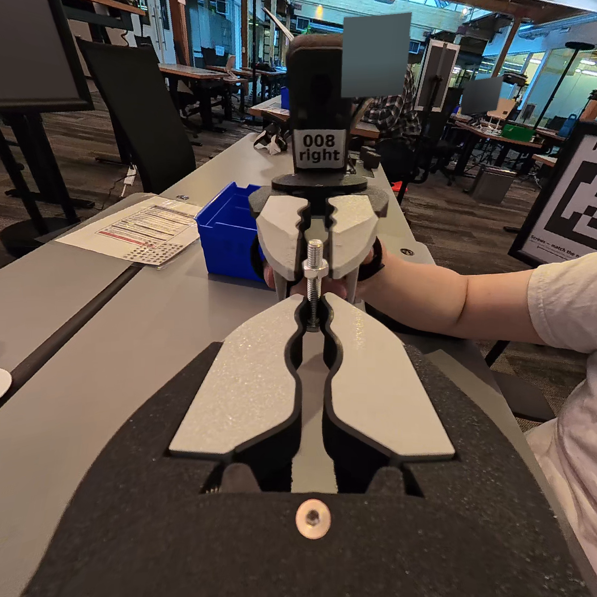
How far is the silver bolt near (314, 291) from me, looking through this camera, in meters? Roughly is fine.
0.12 m
Compared with the blue bin near (225, 238), is the grey table near (120, 343) farther from the camera? Return a boolean.
false
Estimate the distance that separates the silver bolt near (314, 291) and the printed sheet near (146, 227). Answer in meters. Roughly is fine.
0.62 m
